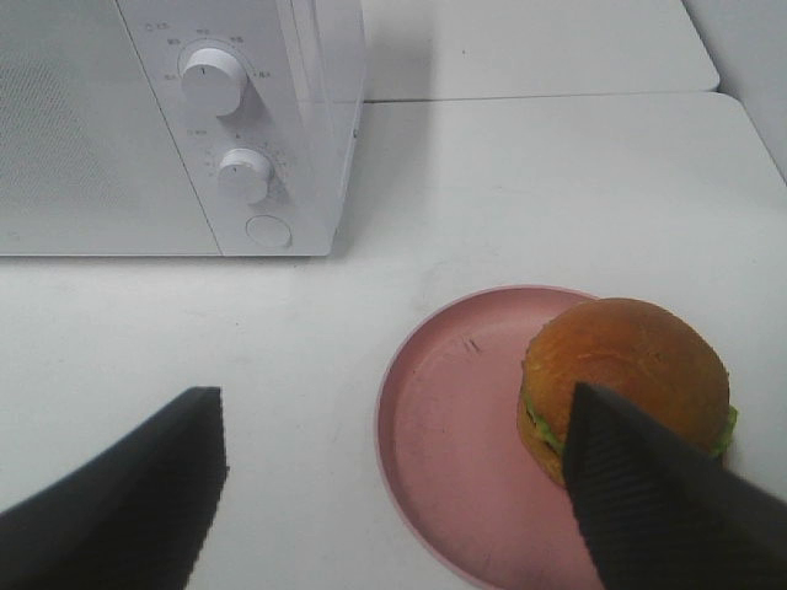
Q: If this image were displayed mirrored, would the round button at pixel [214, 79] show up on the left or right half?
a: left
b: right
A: b
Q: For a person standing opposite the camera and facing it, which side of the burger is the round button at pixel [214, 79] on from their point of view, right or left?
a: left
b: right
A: b
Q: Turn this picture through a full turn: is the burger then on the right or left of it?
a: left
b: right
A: b
